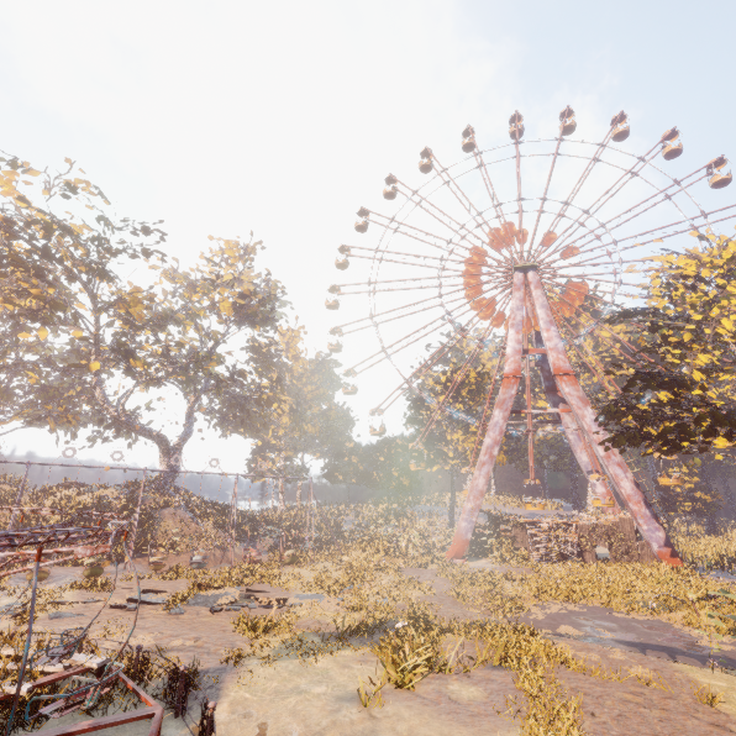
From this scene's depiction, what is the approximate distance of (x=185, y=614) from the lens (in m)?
16.0

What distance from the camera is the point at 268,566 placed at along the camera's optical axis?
2761 cm

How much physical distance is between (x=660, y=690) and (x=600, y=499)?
1181 inches

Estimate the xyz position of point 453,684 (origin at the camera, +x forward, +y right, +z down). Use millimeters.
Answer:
(10246, 2248, 8328)

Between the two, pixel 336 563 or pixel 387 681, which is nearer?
pixel 387 681

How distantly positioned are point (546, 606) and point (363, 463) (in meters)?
49.3

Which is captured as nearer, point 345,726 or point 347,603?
point 345,726

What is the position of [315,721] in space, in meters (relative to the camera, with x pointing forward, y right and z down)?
(8.39, -1.14, 7.65)

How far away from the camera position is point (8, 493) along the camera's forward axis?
106ft

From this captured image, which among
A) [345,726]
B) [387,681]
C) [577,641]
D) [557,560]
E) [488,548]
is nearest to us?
[345,726]

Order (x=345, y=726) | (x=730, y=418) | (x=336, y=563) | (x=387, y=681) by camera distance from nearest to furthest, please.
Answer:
(x=345, y=726) < (x=387, y=681) < (x=730, y=418) < (x=336, y=563)

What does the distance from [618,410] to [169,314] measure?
38.5m

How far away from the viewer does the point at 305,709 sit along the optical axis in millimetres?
8813

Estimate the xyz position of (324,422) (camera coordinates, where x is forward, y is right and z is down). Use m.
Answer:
(67.77, -7.57, 9.58)

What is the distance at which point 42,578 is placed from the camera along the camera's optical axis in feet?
68.3

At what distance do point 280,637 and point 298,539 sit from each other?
28.6m

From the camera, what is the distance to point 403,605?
57.7ft

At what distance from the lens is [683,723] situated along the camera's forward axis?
8.83 metres

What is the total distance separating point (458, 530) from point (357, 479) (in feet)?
121

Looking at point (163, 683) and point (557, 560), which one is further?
point (557, 560)

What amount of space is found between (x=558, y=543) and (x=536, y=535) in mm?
2987

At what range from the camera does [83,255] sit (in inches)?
1082

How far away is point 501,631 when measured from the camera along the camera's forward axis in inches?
531
